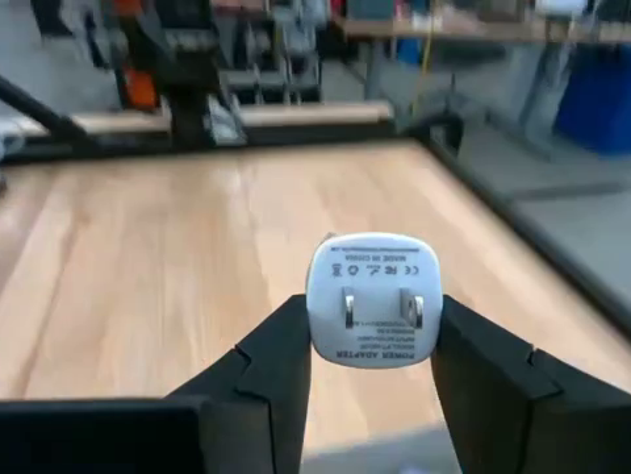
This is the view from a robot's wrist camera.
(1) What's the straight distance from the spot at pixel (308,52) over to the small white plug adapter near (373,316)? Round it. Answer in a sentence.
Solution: I get 7 ft.
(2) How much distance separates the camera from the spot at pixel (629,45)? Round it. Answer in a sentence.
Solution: I'd estimate 9 ft.
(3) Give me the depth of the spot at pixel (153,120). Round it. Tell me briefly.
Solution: About 2 ft from the camera.
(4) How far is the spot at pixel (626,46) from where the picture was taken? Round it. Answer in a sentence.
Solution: I'd estimate 8 ft.
